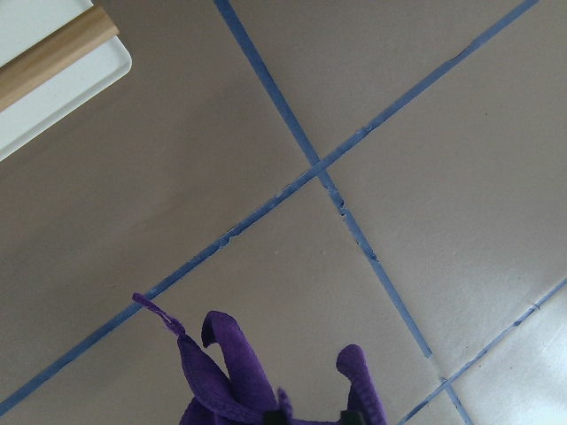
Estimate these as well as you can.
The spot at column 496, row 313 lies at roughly fifty-seven centimetres from the camera.
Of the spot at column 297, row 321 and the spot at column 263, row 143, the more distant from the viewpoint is the spot at column 297, row 321.
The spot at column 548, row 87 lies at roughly forty-six centimetres from the camera.
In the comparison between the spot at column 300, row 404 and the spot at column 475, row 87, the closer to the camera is the spot at column 475, row 87.
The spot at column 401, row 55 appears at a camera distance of thirty-seven centimetres.
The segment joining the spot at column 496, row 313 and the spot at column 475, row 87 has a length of thirty-two centimetres.
